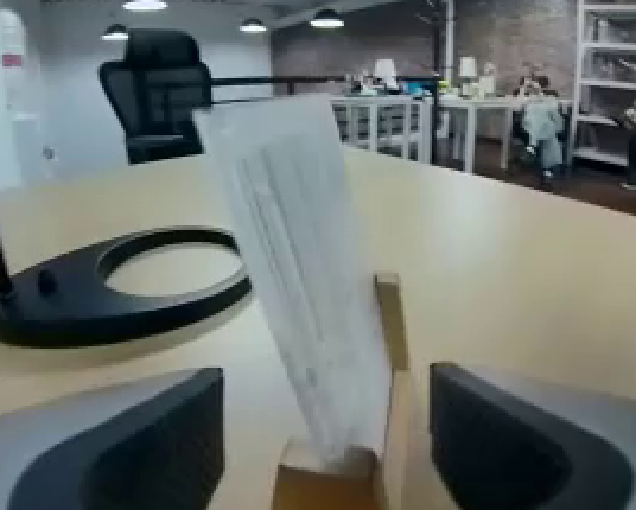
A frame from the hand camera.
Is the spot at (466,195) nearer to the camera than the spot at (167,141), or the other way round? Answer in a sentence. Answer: Pretty sure it's the spot at (466,195).
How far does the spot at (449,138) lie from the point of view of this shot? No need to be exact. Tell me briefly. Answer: Approximately 4.90m.
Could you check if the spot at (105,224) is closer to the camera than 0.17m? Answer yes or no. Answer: no
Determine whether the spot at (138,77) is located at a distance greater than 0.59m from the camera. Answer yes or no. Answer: yes
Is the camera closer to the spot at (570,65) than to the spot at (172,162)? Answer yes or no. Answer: no
